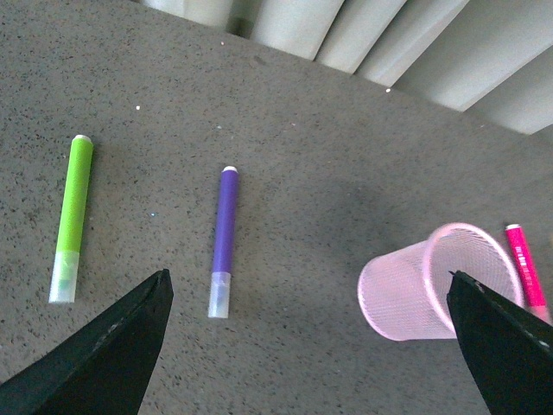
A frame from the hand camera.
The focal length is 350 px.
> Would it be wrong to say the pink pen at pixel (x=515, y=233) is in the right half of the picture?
no
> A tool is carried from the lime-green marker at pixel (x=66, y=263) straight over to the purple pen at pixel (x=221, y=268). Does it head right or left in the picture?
right
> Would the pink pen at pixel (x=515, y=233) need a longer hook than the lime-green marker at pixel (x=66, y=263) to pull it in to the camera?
yes
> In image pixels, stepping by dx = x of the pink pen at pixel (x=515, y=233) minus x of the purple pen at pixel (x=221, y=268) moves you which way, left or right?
right
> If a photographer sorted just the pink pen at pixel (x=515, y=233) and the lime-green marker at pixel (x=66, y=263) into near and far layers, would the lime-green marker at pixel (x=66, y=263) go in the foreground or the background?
the foreground
